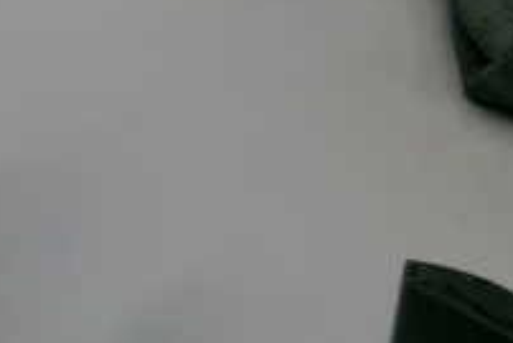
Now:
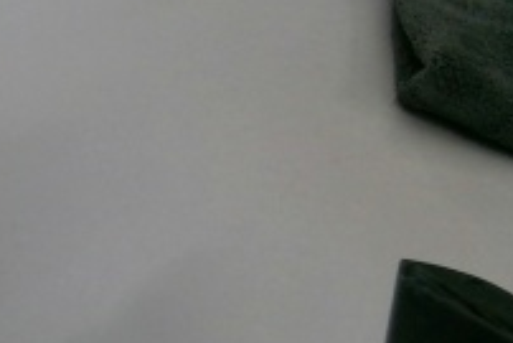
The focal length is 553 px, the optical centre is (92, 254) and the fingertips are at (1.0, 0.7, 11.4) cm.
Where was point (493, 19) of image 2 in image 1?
out of view
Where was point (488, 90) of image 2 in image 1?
out of view
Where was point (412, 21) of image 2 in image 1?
[478, 24]
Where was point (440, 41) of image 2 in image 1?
[510, 38]
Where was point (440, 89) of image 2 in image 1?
[510, 79]
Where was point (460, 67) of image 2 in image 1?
out of view
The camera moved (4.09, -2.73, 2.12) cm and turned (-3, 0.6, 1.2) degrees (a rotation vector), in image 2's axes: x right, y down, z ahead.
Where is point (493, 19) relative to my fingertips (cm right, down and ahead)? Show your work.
Same point in image 1: out of view, so can't triangulate
Estimated depth ≈ 23.7 cm
Right of the camera ≈ 17.4 cm
Down from the camera ≈ -10.2 cm
From the fingertips = (right, down, depth) - fingertips = (17.4, -10.2, 23.7) - (1.0, 0.7, 11.4) = (16.4, -10.9, 12.3) cm
Between the fingers? no
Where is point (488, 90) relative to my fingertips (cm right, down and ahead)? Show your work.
Same point in image 1: out of view, so can't triangulate
Estimated depth ≈ 20.7 cm
Right of the camera ≈ 15.0 cm
Down from the camera ≈ -6.2 cm
From the fingertips = (right, down, depth) - fingertips = (15.0, -6.2, 20.7) - (1.0, 0.7, 11.4) = (14.0, -6.9, 9.3) cm
Between the fingers? no
